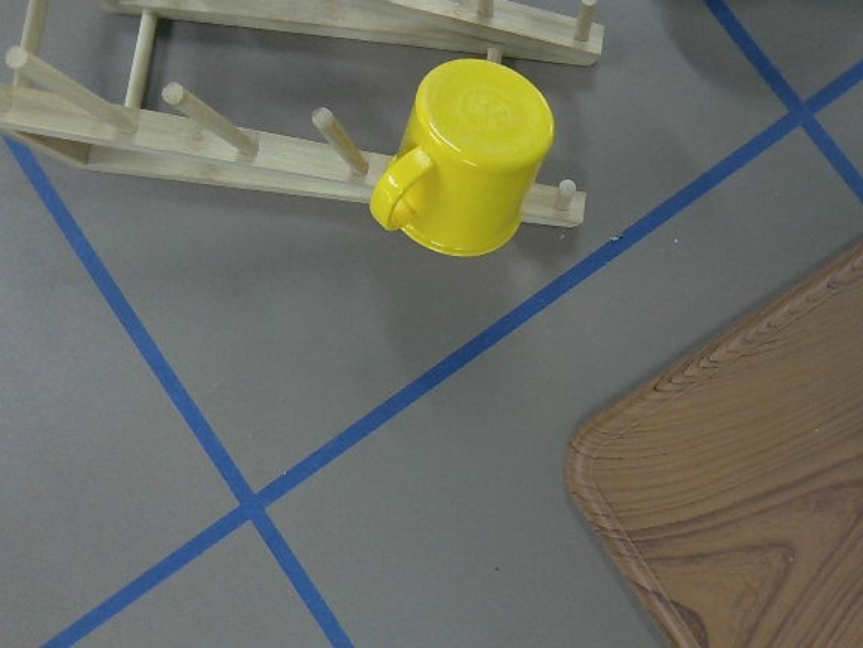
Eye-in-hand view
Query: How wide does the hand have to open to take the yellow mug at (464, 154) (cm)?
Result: approx. 6.5 cm
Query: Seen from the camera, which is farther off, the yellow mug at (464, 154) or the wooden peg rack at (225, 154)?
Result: the wooden peg rack
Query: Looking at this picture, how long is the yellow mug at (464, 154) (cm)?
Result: approx. 9.5 cm
